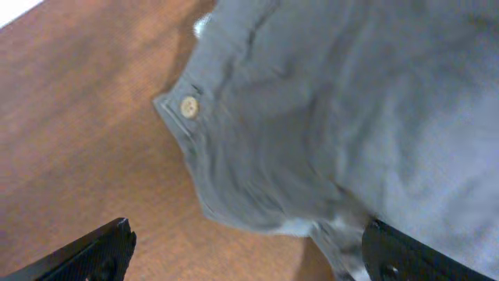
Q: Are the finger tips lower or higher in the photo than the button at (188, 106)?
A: The finger tips are lower in the photo.
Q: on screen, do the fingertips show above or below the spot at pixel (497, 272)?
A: In the picture, the fingertips are above the spot at pixel (497, 272).
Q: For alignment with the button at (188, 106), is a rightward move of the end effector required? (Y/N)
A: N
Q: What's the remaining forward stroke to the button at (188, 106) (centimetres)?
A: Something like 11.4 cm.
